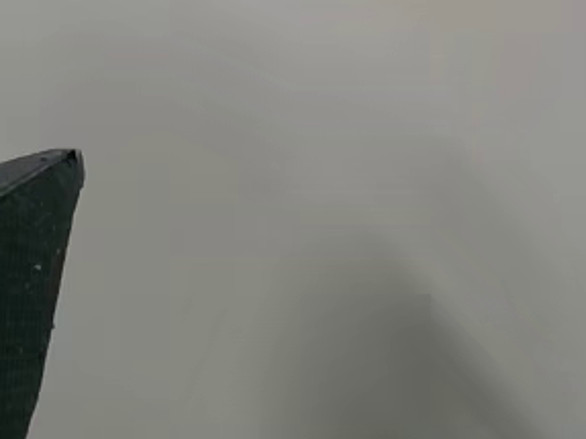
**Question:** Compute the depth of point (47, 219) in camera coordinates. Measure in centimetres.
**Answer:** 9.2

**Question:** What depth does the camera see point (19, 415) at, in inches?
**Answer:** 3.2

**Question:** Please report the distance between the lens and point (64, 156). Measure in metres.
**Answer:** 0.099

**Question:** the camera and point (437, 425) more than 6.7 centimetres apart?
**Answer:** yes

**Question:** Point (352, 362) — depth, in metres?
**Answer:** 0.128

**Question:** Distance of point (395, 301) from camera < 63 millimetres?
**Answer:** no

